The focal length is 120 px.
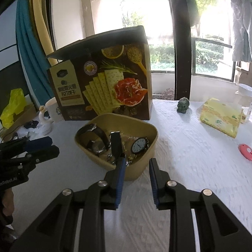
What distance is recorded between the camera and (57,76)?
31.2cm

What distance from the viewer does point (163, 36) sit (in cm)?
142.2

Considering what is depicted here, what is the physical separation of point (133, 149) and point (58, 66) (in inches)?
12.80

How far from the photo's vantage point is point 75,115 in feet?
1.294

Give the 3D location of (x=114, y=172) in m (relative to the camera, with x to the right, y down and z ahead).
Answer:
(-0.010, 0.039, 0.095)

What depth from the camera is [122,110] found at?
1.110 feet

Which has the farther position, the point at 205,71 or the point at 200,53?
the point at 205,71

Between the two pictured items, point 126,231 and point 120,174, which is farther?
point 126,231

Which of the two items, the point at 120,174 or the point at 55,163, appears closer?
the point at 120,174

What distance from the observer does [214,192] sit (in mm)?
134

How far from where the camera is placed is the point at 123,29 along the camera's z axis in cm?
20.2

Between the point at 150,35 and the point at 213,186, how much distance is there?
6.740 feet

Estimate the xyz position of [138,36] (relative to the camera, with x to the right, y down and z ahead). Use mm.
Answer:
(24, -206, 216)

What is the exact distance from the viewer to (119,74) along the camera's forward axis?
0.274 m

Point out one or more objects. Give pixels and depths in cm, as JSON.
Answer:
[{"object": "black strap", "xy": [116, 144], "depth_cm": 18.3}, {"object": "white dial", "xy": [139, 145], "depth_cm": 23.9}, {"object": "white textured tablecloth", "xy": [202, 165], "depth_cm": 18.7}, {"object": "tall brown cracker box", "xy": [103, 81], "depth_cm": 29.5}]

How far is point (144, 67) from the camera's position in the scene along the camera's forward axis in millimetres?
252

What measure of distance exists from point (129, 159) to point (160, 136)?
0.324 feet

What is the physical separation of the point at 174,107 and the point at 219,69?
6.401 ft
